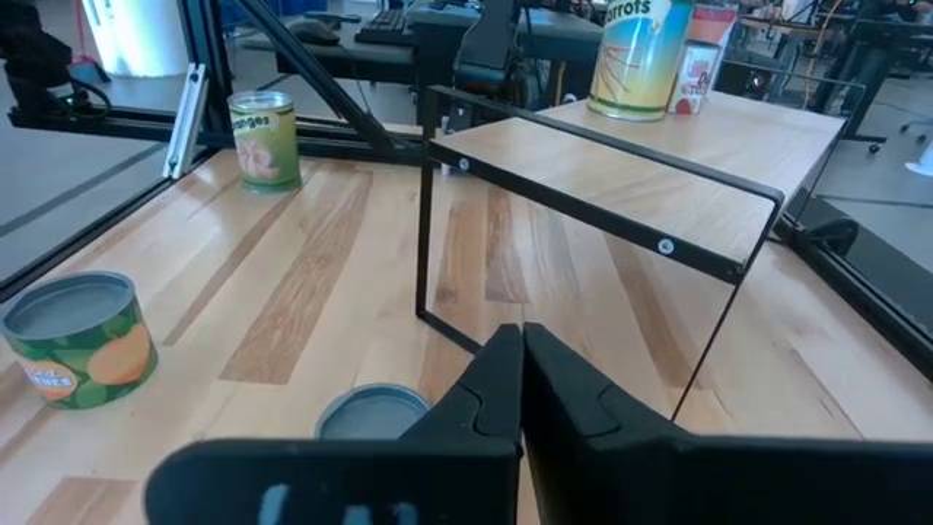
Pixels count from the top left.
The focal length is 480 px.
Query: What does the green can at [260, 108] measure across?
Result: 63 mm
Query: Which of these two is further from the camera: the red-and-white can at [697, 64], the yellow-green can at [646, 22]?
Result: the red-and-white can
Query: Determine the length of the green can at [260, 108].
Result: 110 mm
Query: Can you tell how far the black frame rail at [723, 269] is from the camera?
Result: 214 mm
